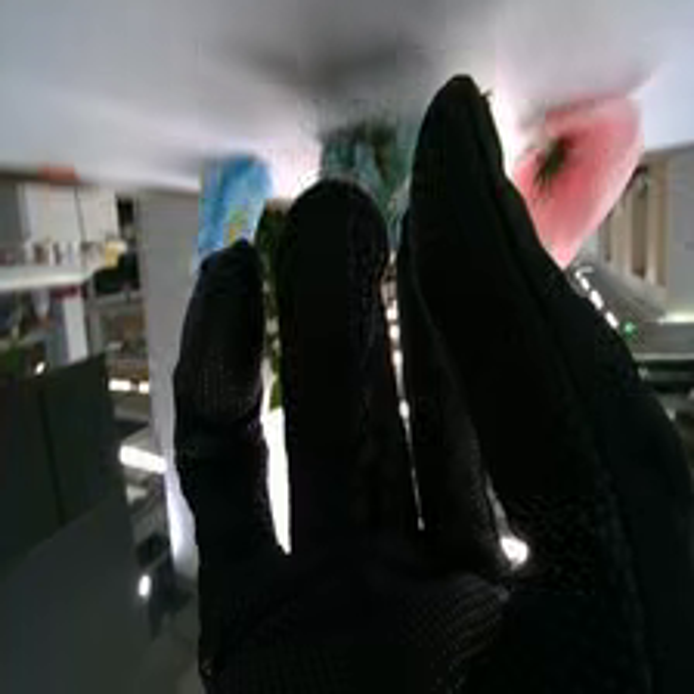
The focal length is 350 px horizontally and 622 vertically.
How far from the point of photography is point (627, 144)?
13.5cm

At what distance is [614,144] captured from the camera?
0.136m

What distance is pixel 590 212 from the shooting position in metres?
0.141

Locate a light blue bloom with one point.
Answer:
(233,202)
